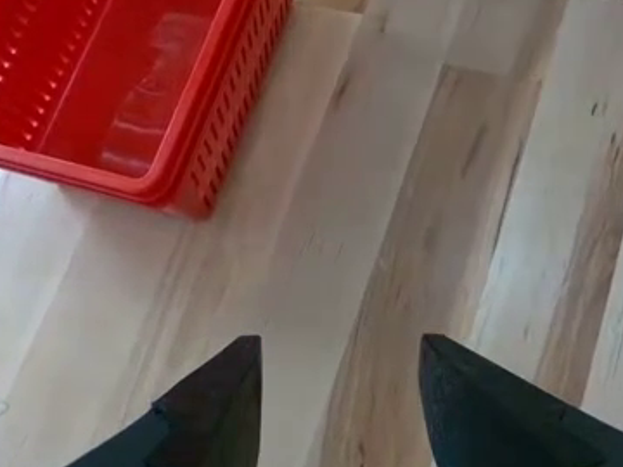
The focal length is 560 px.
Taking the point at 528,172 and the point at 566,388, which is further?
the point at 528,172

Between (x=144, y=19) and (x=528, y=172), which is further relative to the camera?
(x=144, y=19)

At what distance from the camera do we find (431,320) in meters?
0.223

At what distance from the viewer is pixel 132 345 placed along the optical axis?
240mm

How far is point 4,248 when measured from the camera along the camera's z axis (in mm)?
269

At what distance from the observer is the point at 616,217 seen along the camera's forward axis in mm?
225

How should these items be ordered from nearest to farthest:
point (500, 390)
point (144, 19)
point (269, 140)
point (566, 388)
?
point (500, 390), point (566, 388), point (269, 140), point (144, 19)

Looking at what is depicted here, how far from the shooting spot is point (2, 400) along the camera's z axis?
24.1 centimetres

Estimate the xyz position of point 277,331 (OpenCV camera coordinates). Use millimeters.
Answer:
(-14, 41, 232)

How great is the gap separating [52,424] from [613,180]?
0.840 feet

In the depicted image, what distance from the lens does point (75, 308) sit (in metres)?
0.251

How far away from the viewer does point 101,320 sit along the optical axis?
0.247 metres

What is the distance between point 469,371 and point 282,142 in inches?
7.50

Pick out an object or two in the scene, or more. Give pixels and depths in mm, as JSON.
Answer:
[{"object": "red basket", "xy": [113, 70], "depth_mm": 276}]

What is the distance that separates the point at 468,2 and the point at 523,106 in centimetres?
6.1

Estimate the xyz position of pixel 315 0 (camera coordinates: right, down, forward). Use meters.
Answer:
(0.002, -0.116, 0.286)

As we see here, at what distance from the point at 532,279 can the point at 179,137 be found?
5.69 inches

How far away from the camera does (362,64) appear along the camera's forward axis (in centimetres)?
26.9
